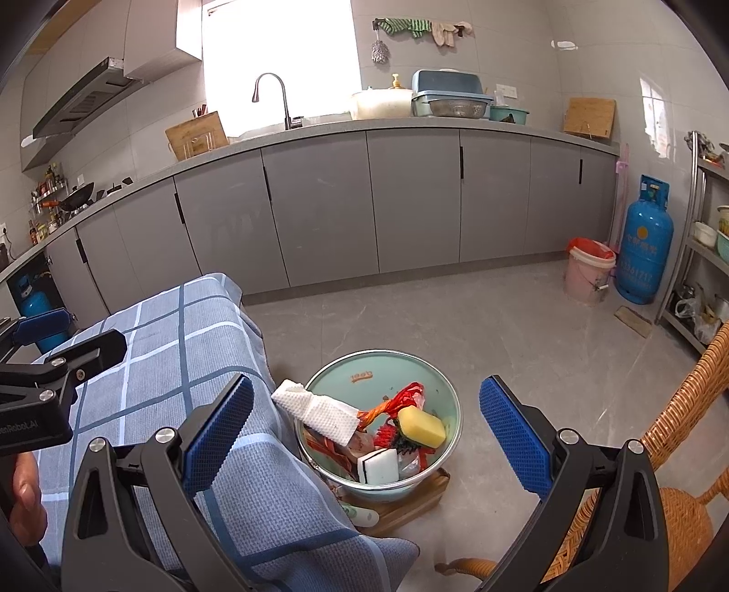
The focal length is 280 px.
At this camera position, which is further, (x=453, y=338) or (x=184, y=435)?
(x=453, y=338)

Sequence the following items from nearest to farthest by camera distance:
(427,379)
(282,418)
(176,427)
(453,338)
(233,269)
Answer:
(176,427), (282,418), (427,379), (453,338), (233,269)

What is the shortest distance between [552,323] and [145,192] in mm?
1895

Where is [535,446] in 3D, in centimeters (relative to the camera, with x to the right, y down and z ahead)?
(5.0, 4.4, 6.4)

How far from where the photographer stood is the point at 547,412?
2.187 ft

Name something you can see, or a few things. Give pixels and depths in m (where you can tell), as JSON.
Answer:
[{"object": "white sponge", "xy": [378, 467], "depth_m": 0.332}, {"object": "wicker chair", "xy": [675, 492]}, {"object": "pink bucket", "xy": [588, 271], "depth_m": 0.964}, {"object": "white paper towel", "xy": [319, 412], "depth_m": 0.312}, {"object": "pale green basin", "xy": [428, 374], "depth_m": 0.401}, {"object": "blue gas cylinder", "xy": [645, 244]}]

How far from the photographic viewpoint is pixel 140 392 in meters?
0.255

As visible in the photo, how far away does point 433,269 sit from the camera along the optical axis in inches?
53.27

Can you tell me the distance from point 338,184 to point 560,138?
3.861ft

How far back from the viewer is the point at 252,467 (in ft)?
0.600

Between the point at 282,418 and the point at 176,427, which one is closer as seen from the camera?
the point at 176,427

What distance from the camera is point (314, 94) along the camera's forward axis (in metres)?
1.282

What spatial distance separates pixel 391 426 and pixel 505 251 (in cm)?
124.5

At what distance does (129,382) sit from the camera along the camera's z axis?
268mm

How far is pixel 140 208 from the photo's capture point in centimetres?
95.9

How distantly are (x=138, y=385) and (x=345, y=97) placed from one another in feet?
5.444

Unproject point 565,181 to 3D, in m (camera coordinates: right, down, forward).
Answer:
(1.086, -0.642, 1.140)

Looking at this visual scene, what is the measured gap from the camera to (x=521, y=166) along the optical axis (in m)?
1.095
